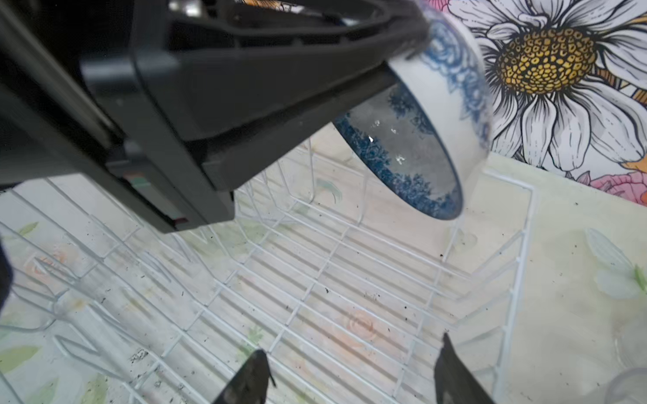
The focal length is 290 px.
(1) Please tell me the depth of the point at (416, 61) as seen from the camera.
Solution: 92 millimetres, roughly.
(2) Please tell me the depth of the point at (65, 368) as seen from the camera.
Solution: 308 millimetres, roughly.
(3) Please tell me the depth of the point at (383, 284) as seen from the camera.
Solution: 318 millimetres, roughly.
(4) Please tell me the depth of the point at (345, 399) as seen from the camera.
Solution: 259 millimetres, roughly.
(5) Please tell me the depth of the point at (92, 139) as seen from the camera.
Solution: 73 millimetres, roughly.
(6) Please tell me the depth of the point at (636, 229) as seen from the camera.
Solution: 322 millimetres, roughly.
